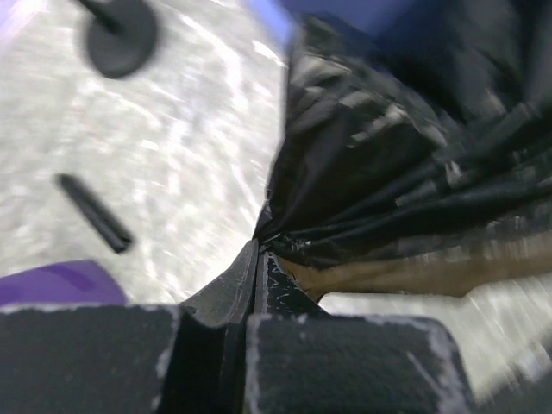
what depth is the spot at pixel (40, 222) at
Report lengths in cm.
42.4 centimetres
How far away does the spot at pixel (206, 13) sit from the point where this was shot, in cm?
41.6 centimetres
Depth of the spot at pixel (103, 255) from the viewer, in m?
0.403 metres
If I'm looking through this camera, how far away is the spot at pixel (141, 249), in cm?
39.6 centimetres
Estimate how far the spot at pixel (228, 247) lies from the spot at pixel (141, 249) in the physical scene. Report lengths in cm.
10.7 centimetres
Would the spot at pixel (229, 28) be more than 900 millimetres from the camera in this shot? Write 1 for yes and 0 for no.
0
